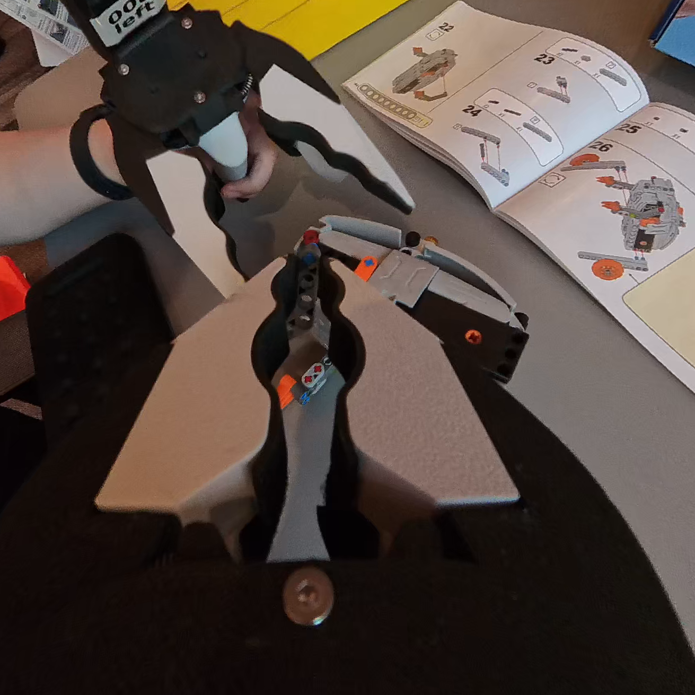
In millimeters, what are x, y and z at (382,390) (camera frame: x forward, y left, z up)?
(86, -6, -8)

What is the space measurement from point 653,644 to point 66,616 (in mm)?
68

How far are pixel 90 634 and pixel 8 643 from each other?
1.2cm

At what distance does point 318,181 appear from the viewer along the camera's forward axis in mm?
315

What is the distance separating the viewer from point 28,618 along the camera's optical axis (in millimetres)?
53

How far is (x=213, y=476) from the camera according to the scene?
0.069 meters

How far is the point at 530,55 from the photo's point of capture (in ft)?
0.940

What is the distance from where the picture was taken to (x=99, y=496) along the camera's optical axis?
0.066 metres

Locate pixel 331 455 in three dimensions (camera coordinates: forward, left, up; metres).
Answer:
(0.245, 0.011, -0.058)

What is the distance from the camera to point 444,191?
11.35 inches

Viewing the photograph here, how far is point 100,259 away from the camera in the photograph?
0.310 meters

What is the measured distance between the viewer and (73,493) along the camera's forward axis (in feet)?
0.215

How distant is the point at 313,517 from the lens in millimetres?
241

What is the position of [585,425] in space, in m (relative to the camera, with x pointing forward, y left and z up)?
(0.228, -0.116, -0.036)
